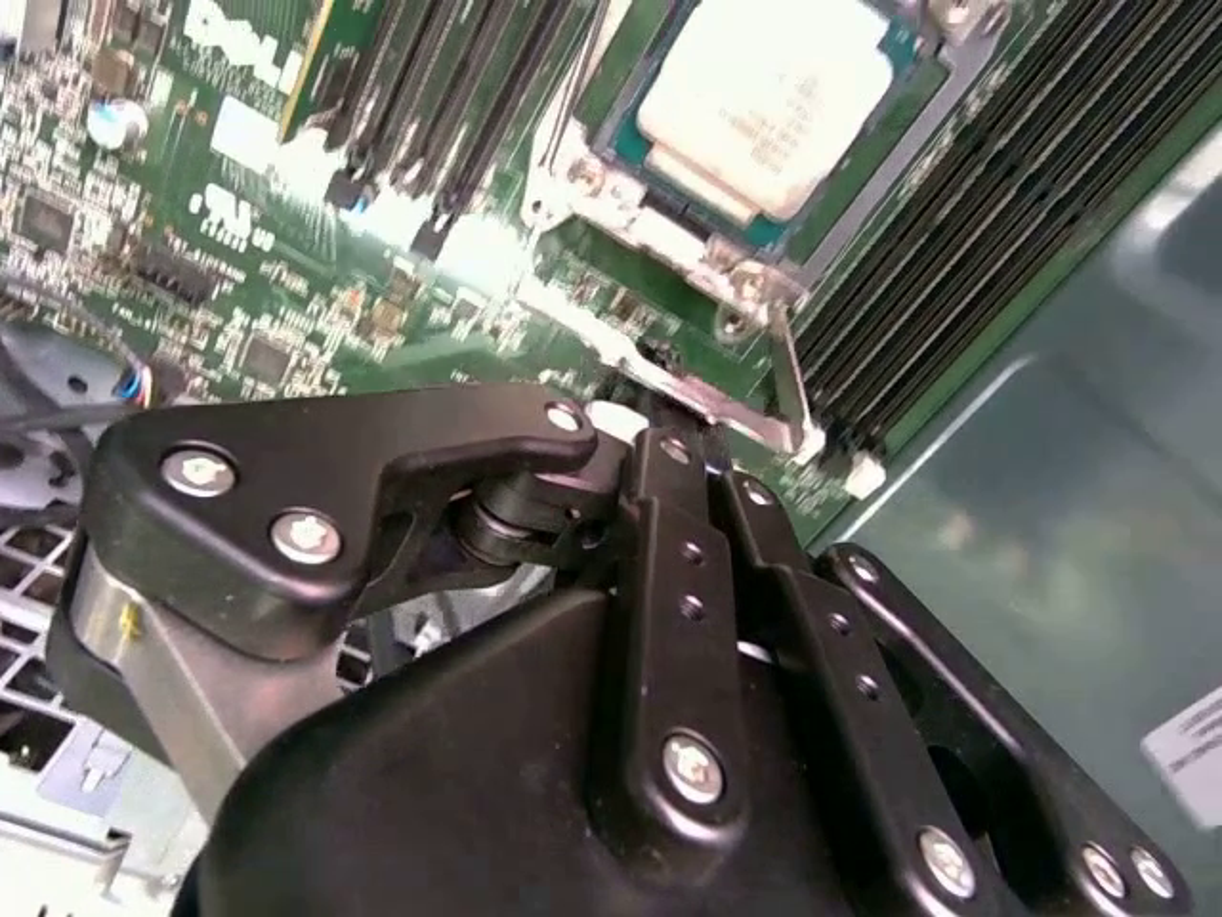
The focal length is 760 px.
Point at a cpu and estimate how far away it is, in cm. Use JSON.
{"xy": [776, 86], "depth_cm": 15.9}
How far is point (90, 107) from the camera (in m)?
0.170
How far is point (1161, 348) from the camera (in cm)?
15.7
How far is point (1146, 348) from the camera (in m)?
0.161
